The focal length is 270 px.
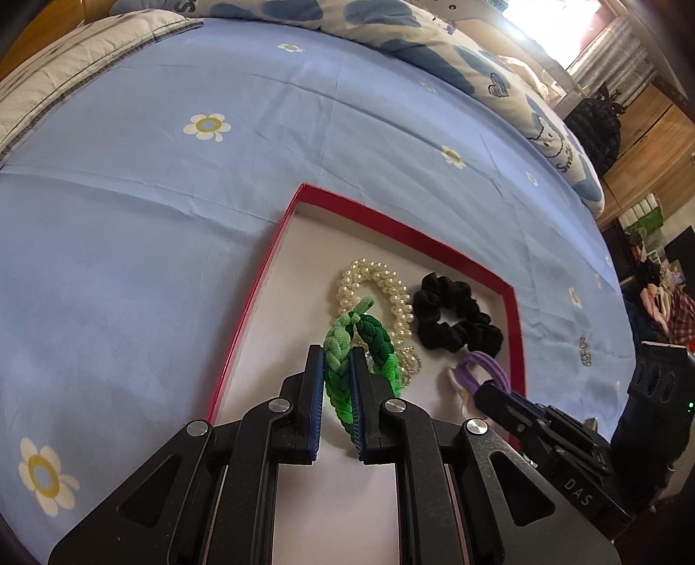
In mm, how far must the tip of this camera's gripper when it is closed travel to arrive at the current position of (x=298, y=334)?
33

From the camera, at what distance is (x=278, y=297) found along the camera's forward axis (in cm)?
16.0

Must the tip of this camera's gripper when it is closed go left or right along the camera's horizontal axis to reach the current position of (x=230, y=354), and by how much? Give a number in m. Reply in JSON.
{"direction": "left", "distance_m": 0.048}

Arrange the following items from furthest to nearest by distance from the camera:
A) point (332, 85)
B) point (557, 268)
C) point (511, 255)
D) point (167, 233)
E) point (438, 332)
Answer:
point (557, 268) > point (332, 85) > point (511, 255) > point (438, 332) > point (167, 233)

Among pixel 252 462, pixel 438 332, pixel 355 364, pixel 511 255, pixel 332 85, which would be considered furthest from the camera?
pixel 332 85

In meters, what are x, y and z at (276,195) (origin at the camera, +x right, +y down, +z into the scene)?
(-0.044, -0.069, 0.195)

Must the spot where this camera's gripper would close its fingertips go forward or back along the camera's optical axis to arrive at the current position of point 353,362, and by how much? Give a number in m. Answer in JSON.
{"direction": "back", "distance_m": 0.022}

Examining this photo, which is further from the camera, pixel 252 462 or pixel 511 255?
pixel 511 255

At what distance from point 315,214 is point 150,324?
0.443 feet

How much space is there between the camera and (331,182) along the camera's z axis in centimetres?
22.2

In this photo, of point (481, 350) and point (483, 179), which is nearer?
point (481, 350)

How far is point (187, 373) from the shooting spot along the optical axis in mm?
122

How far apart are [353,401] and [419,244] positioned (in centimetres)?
14.7

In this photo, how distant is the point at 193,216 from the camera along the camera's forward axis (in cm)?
16.2

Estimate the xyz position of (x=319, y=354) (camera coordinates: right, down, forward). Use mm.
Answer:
(-6, 29, 112)

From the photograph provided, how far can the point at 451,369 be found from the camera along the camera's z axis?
7.09 inches

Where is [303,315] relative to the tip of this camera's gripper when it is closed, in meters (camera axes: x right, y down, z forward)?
(-0.019, -0.017, 0.031)

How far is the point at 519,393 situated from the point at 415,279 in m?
0.132

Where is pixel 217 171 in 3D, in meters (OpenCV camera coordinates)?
(-0.093, -0.091, 0.184)

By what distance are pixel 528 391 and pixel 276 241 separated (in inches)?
10.78

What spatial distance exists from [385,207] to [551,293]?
29.0cm

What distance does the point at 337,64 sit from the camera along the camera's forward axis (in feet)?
1.170

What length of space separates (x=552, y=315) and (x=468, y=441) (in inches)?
13.33

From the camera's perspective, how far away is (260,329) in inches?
5.80

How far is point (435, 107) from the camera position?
414 mm

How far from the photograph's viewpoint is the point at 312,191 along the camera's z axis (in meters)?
0.181

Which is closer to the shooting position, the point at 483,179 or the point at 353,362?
the point at 353,362
